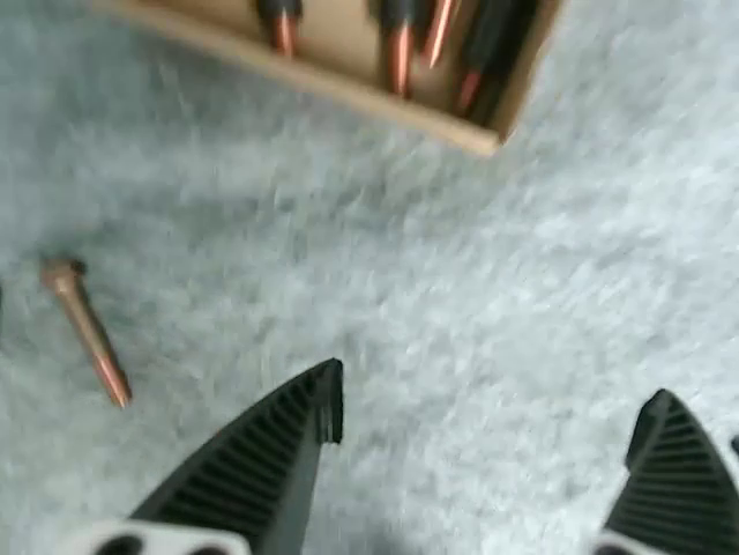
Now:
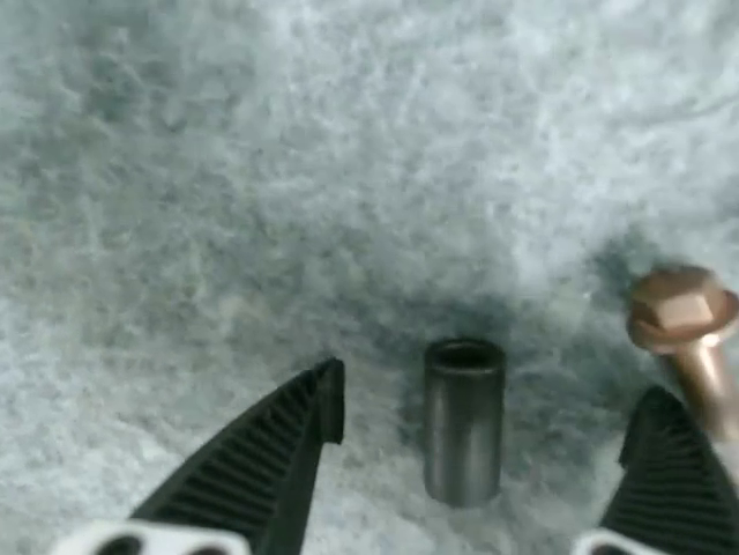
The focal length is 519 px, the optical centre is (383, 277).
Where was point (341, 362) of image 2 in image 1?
on the gripper
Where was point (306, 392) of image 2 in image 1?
on the gripper
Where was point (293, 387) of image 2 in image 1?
on the gripper
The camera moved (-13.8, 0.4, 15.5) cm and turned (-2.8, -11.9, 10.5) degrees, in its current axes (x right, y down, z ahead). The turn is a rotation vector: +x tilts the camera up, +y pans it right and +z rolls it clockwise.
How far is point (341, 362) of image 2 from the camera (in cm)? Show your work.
Match in image 1: it moves with the camera, so can't triangulate
Estimated depth: about 12.6 cm
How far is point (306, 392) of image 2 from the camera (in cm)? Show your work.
Match in image 1: it moves with the camera, so can't triangulate
Estimated depth: about 11.1 cm
